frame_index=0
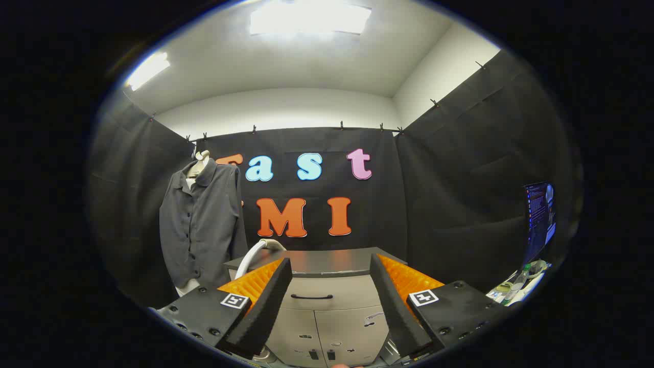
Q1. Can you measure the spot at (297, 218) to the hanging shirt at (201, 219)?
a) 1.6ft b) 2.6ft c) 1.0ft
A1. b

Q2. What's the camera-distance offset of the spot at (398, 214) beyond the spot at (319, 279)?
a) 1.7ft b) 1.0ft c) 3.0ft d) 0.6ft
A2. c

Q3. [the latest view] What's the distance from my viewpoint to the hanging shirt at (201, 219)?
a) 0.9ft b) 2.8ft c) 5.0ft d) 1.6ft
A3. d

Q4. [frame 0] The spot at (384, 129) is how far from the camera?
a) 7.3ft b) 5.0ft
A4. b

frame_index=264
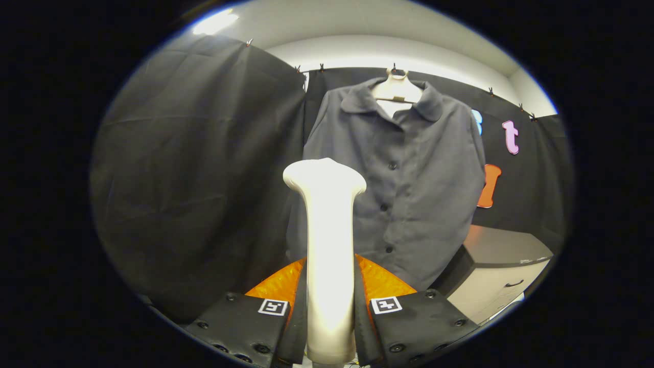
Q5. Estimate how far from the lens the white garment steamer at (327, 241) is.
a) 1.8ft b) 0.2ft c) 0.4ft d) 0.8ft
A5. c

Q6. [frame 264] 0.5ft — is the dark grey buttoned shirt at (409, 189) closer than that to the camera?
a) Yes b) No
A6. b

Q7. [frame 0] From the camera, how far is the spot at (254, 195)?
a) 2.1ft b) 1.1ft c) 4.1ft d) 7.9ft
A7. c

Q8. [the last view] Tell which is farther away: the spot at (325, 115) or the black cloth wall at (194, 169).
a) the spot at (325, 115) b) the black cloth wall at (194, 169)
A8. b

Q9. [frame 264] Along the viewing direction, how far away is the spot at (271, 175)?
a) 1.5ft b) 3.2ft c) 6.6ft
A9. b

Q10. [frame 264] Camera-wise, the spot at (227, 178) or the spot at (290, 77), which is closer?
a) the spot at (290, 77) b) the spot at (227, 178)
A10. b

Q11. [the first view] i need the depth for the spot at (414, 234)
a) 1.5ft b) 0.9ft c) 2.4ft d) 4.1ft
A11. d

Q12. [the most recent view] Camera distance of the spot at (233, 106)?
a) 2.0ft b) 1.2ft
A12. a

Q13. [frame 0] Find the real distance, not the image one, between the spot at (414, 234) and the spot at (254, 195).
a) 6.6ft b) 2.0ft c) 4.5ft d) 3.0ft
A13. c

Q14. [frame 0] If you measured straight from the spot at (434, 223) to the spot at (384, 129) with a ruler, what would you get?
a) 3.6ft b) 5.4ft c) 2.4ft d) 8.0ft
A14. a

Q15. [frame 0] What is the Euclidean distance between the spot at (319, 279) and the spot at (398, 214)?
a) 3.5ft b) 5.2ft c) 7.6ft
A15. a

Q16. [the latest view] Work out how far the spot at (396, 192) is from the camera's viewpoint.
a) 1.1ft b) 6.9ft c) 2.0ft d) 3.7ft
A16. a

